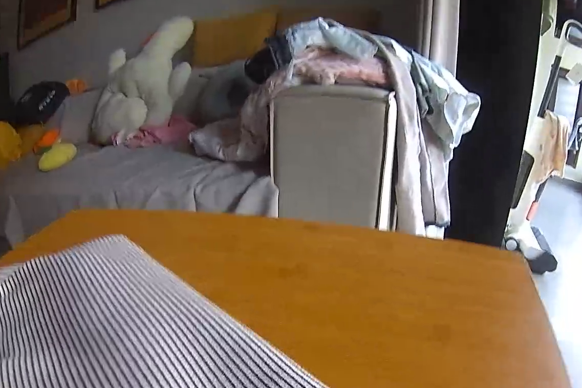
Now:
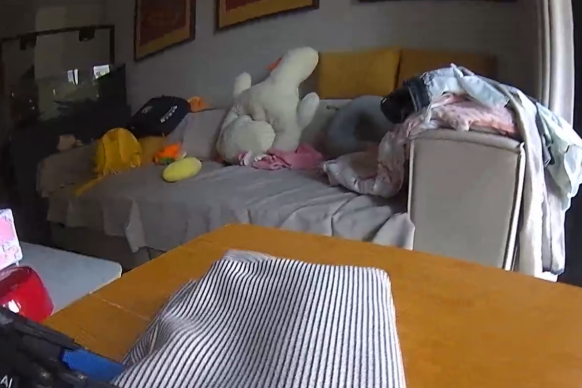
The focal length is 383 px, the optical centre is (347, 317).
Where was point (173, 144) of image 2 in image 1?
[51, 131]
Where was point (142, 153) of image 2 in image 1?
[22, 144]
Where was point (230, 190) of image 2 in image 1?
[99, 173]
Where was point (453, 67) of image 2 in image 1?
[319, 20]
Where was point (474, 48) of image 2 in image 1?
[353, 4]
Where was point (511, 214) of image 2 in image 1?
[381, 167]
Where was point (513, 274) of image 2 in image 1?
[363, 229]
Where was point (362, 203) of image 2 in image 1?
[226, 171]
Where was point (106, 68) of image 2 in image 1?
out of view
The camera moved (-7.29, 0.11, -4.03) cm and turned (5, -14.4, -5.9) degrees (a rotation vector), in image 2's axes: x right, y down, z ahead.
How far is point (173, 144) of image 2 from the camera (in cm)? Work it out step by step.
Same point in image 1: (51, 131)
Lens distortion: too large to triangulate
Depth ≈ 177.5 cm
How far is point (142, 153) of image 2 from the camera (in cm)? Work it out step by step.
Same point in image 1: (22, 144)
Lens distortion: too large to triangulate
Depth ≈ 174.8 cm
